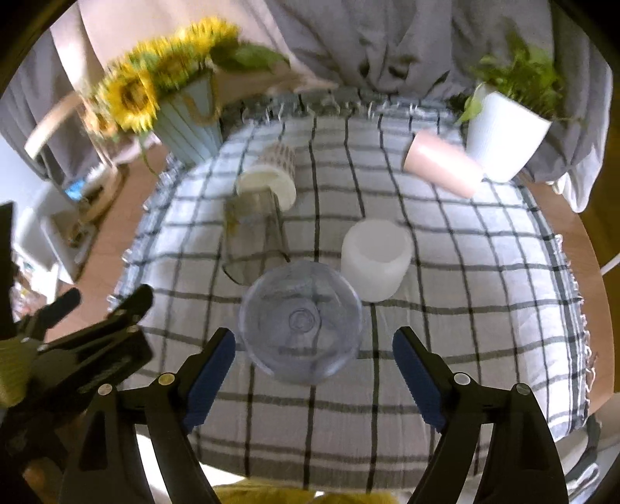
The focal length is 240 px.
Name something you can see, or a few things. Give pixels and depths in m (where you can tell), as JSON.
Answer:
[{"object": "sunflower vase", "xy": [190, 124], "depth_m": 0.297}, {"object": "clear bluish plastic cup", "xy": [301, 321]}, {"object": "glass tumbler", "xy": [252, 240]}, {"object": "pink cup", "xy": [442, 168], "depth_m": 0.258}, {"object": "patterned paper cup", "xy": [271, 174], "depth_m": 0.249}, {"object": "white cup", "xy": [376, 257], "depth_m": 0.189}]

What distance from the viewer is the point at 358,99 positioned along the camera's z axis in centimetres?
38.2

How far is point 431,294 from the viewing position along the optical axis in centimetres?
23.0

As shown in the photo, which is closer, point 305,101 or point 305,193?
point 305,193

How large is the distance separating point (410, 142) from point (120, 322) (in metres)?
0.443

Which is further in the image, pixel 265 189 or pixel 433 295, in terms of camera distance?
pixel 265 189

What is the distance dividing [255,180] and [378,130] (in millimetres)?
261

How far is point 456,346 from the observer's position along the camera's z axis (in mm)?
201

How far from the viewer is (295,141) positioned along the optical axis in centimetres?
37.4

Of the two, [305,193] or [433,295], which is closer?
[433,295]

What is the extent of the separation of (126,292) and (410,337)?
36.0cm

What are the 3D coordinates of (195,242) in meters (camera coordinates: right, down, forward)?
(-0.158, -0.032, 0.293)

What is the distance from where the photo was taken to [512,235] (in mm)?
248

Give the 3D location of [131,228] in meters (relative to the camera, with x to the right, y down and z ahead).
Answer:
(-0.327, -0.068, 0.336)

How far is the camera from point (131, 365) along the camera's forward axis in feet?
0.283

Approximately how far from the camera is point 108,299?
10.73 inches

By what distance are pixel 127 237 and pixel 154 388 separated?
0.391 m

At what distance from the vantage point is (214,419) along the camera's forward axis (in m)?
0.192
